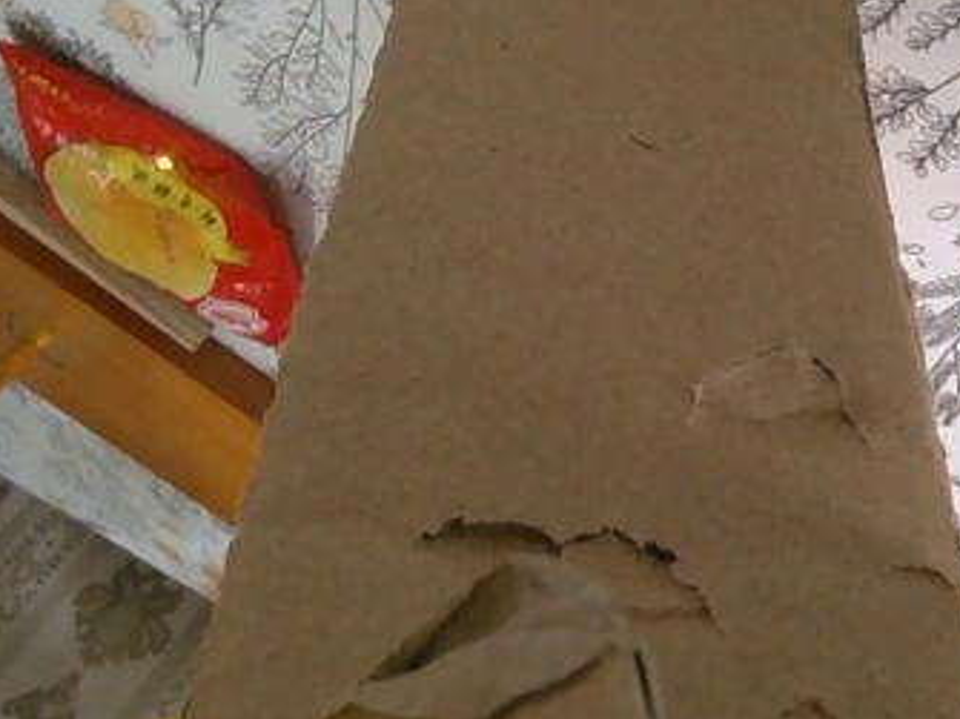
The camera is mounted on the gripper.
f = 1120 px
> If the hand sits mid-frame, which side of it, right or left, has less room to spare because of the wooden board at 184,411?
left
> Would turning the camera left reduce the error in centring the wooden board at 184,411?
yes
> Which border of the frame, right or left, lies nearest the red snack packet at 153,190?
left
